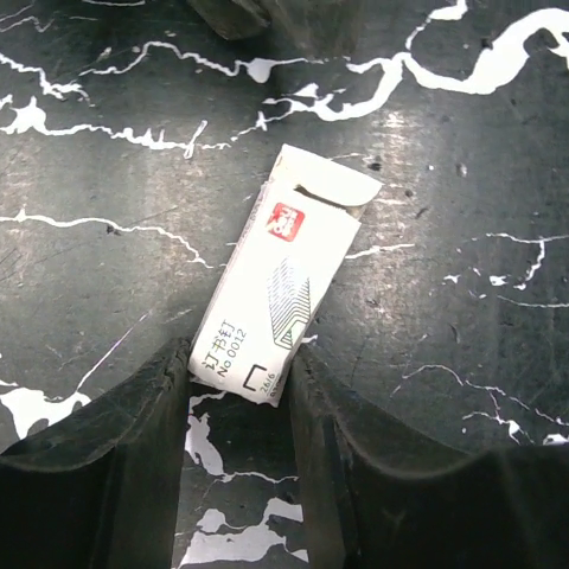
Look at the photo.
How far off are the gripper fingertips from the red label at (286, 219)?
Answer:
4.2 cm
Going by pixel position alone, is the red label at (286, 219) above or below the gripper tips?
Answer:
above
